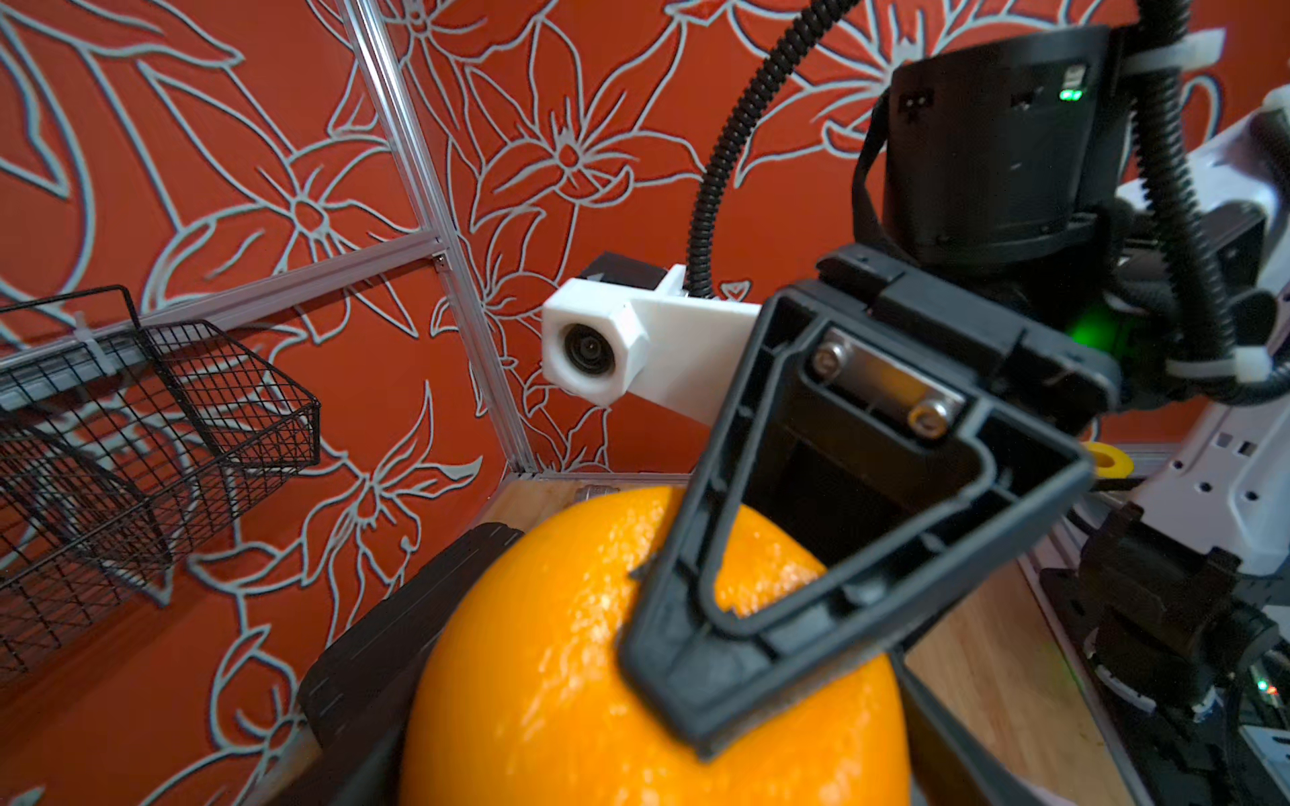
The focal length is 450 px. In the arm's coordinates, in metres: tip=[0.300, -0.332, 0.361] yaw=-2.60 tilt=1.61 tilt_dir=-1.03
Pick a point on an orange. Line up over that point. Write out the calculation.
Orange: at (531, 726)
Spot straight below the gripper: (651, 648)
Gap right in the picture ≈ -0.008 m
Gap up in the picture ≈ -0.030 m
Picture right, in the arm's axes = (cos(yaw), sin(yaw)) = (cos(-2.60), sin(-2.60)) = (-0.857, -0.516)
Picture up, in the arm's axes = (-sin(yaw), cos(yaw)) = (0.516, -0.857)
Move = gap right × picture right + gap up × picture up = -0.008 × (-0.857, -0.516) + (-0.030) × (0.516, -0.857) = (-0.009, 0.030) m
New position = tip + move = (0.300, -0.332) + (-0.009, 0.030) = (0.291, -0.302) m
Distance to move = √((-0.009)² + 0.030²) = 0.031 m
Lined up before moving (within 0.02 m)? 0.031 ≥ 0.02, so no
